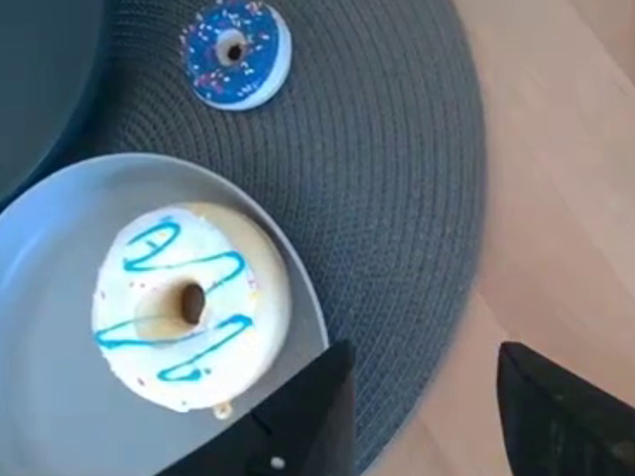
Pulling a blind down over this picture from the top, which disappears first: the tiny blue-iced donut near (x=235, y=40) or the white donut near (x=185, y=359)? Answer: the tiny blue-iced donut
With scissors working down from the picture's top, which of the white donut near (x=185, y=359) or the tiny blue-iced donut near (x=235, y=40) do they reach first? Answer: the tiny blue-iced donut
